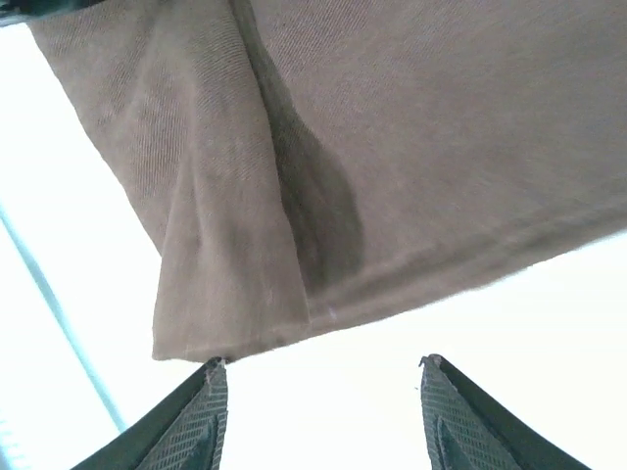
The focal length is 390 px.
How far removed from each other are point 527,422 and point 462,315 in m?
0.06

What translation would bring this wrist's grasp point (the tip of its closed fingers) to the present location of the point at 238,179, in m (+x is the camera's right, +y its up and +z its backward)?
(-0.032, 0.057, -0.054)

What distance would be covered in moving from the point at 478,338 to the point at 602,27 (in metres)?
0.13

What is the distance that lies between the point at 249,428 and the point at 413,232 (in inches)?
6.12

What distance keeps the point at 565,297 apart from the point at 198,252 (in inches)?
5.96

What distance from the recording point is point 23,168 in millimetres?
259

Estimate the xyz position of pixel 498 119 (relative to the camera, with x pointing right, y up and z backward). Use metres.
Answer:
(0.073, 0.047, -0.154)

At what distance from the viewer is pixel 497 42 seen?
0.15 meters

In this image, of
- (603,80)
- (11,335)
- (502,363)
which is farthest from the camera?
(11,335)

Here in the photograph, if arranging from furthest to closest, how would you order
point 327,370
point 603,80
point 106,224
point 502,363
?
1. point 106,224
2. point 327,370
3. point 502,363
4. point 603,80

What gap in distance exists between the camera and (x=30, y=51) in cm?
23.6

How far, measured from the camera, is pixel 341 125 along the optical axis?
0.17 metres

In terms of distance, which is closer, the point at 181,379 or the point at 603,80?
the point at 603,80

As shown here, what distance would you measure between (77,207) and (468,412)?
26.1 centimetres

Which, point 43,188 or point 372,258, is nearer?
point 372,258

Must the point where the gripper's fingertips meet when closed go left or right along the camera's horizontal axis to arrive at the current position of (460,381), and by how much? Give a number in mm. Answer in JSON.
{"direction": "right", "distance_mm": 27}

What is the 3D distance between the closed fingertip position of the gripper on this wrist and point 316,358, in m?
0.11

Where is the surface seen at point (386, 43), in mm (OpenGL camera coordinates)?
(29, 82, -162)

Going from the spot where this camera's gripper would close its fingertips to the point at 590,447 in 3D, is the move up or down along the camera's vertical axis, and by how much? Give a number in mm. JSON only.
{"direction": "down", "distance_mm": 56}

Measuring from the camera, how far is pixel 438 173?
0.17 meters

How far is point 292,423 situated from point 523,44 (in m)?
0.22

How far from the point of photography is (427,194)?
0.555 ft

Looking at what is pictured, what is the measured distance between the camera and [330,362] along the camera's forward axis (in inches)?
7.95

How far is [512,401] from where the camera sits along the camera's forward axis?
173 millimetres

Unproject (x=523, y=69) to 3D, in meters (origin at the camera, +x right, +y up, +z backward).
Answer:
(0.080, 0.065, -0.148)

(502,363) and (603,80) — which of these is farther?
(502,363)

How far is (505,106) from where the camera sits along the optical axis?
0.15m
